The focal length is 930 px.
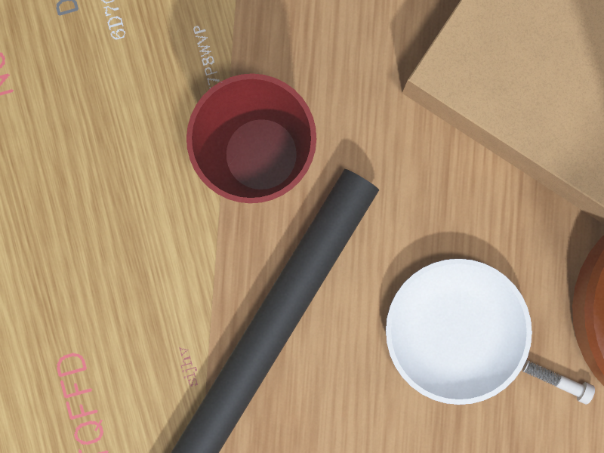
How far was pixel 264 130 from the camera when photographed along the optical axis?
578 millimetres

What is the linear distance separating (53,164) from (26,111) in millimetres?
38

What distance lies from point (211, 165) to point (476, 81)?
0.160 meters

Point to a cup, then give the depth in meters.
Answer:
[251, 138], 0.578 meters

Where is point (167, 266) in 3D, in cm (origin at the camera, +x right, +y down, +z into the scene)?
(-8.5, 2.5, 58.1)

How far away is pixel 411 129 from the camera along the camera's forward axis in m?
0.579

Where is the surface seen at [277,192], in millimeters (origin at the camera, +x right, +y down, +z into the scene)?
(-13, -19, 503)

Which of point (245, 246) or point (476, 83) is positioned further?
point (245, 246)

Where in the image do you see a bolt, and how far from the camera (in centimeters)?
(561,382), 56.0 centimeters

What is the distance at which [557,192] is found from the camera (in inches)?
22.44

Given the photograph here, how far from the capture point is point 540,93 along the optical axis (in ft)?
1.754

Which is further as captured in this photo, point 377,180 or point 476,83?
point 377,180

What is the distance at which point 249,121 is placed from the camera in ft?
1.898

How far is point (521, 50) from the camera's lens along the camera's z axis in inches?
21.11

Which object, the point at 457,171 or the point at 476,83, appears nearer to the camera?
the point at 476,83

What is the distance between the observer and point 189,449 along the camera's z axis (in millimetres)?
550

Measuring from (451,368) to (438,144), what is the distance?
138mm

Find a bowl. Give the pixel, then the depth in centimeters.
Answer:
[458,331], 56.9 centimeters

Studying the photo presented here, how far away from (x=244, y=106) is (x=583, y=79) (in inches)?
7.78

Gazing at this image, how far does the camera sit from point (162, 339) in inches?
22.81
